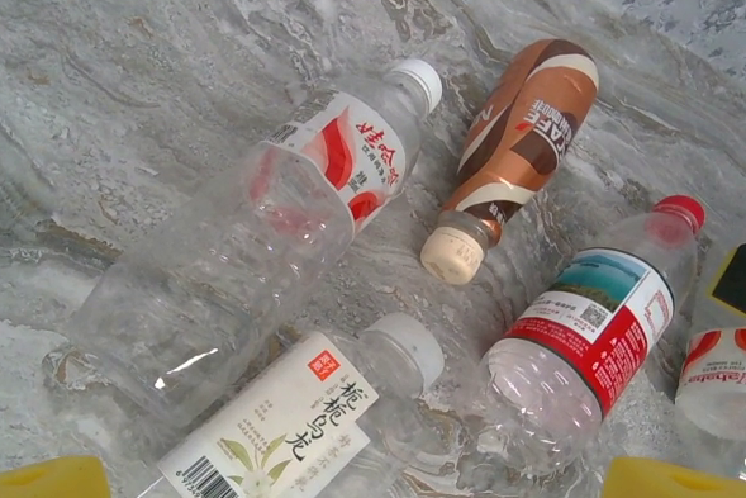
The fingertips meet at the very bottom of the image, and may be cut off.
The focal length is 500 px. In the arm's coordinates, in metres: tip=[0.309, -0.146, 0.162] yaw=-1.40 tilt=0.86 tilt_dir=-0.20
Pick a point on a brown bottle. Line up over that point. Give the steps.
Brown bottle: pixel (518, 133)
Where the gripper would land: (250, 479)
Gap right in the picture: about 0.137 m
Gap up in the picture: about 0.180 m
Picture right, in the arm's axes = (cos(yaw), sin(yaw)) = (cos(-1.40), sin(-1.40)) = (0.170, -0.985)
Picture up, in the arm's axes = (-sin(yaw), cos(yaw)) = (0.985, 0.170)
Move = gap right * picture right + gap up * picture up = 0.137 * (0.170, -0.985) + 0.180 * (0.985, 0.170) = (0.201, -0.104) m
New position = tip + move = (0.309, -0.146) + (0.201, -0.104) = (0.510, -0.250) m
Distance to move = sqrt(0.201^2 + (-0.104)^2) = 0.226 m
Lined up before the move (within 0.02 m)? 0.226 >= 0.02, so no
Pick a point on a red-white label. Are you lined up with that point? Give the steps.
Red-white label: pixel (336, 153)
Where the gripper would land: (250, 479)
Gap right in the picture: about 0.024 m
Gap up in the picture: about 0.130 m
Picture right, in the arm's axes = (cos(yaw), sin(yaw)) = (cos(-1.40), sin(-1.40)) = (0.170, -0.985)
Picture up, in the arm's axes = (-sin(yaw), cos(yaw)) = (0.985, 0.170)
Move = gap right * picture right + gap up * picture up = 0.024 * (0.170, -0.985) + 0.130 * (0.985, 0.170) = (0.132, -0.002) m
New position = tip + move = (0.309, -0.146) + (0.132, -0.002) = (0.441, -0.148) m
Distance to move = sqrt(0.132^2 + (-0.002)^2) = 0.132 m
Lined up (within 0.02 m)? 0.132 >= 0.02, so no
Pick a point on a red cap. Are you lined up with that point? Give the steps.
Red cap: pixel (680, 213)
Where the gripper would land: (250, 479)
Gap right in the picture: about 0.272 m
Gap up in the picture: about 0.161 m
Picture right, in the arm's axes = (cos(yaw), sin(yaw)) = (cos(-1.40), sin(-1.40)) = (0.170, -0.985)
Picture up, in the arm's axes = (-sin(yaw), cos(yaw)) = (0.985, 0.170)
Move = gap right * picture right + gap up * picture up = 0.272 * (0.170, -0.985) + 0.161 * (0.985, 0.170) = (0.205, -0.241) m
New position = tip + move = (0.309, -0.146) + (0.205, -0.241) = (0.514, -0.387) m
Distance to move = sqrt(0.205^2 + (-0.241)^2) = 0.316 m
Lined up (within 0.02 m)? 0.316 >= 0.02, so no
